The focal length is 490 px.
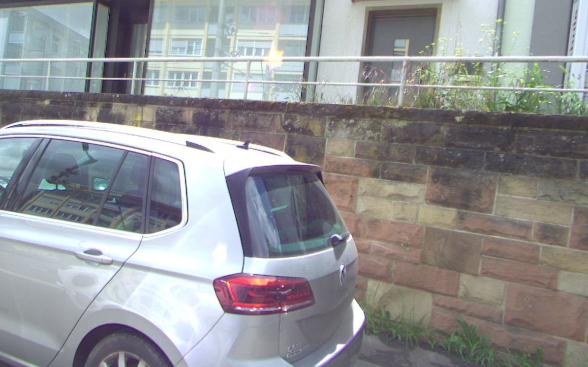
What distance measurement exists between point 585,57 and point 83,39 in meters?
9.42

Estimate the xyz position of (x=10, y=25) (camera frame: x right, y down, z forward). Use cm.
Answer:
(-683, -368, 1081)

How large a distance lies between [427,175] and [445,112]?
2.11ft

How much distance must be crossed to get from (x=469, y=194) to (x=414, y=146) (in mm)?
563

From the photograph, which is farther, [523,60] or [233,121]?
[233,121]

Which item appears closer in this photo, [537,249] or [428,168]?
[537,249]

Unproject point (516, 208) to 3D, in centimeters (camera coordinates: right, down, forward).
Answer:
(165, 18, 394)

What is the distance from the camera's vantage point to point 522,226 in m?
3.92

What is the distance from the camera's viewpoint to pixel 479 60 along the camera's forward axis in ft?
13.6

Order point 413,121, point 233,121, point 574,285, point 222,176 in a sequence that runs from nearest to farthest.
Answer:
point 222,176 < point 574,285 < point 413,121 < point 233,121

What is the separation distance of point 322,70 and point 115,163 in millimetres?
6716

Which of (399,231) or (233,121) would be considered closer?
(399,231)

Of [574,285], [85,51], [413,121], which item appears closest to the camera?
[574,285]

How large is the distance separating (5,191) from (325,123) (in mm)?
2764

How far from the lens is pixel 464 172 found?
4.04 metres

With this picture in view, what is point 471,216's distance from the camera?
404 centimetres

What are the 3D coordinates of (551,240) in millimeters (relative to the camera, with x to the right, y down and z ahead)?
(1849, 397, 3844)

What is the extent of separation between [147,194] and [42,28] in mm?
10238

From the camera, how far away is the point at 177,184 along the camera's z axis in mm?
2235

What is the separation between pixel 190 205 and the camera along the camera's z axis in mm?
2253

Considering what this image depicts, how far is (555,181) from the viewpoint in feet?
12.6

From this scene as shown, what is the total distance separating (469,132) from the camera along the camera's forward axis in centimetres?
406

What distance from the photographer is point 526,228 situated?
3883mm
